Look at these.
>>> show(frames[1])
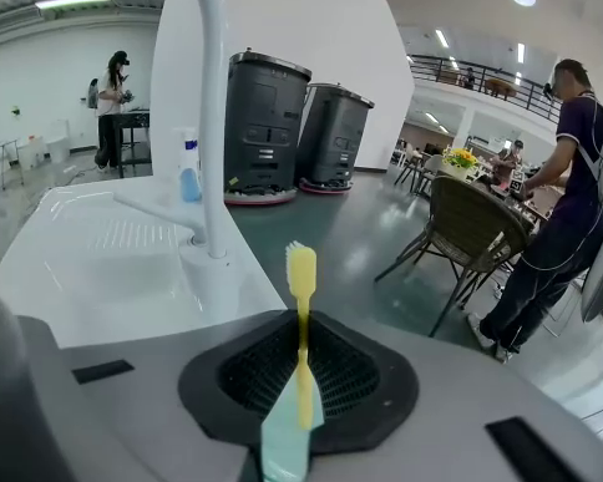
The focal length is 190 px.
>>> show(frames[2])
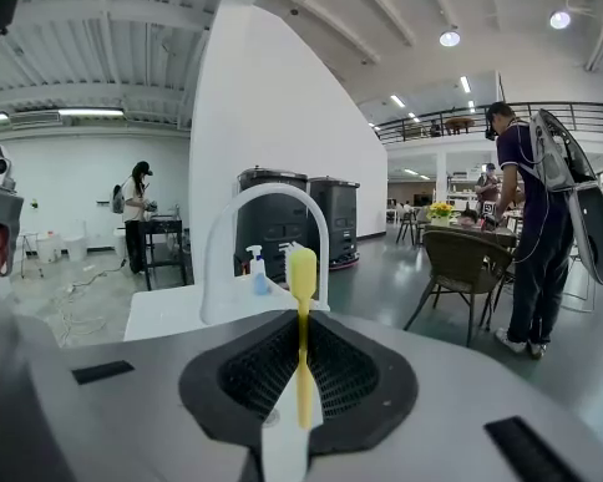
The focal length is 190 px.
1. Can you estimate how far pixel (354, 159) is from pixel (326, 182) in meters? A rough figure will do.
1.5 metres
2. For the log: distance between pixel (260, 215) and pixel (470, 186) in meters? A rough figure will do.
5.6 metres
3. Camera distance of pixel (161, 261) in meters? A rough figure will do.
2.0 metres
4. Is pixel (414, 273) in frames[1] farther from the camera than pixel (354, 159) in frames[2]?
no
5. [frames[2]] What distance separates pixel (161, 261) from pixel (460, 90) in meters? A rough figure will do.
9.3 metres
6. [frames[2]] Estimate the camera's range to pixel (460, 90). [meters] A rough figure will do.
4.1 metres
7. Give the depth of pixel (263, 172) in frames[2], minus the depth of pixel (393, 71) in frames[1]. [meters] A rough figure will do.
-0.8 metres
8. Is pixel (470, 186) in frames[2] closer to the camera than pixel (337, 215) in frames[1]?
no
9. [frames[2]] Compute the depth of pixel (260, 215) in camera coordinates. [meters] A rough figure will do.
1.5 metres
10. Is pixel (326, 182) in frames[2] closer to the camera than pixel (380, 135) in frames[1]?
yes
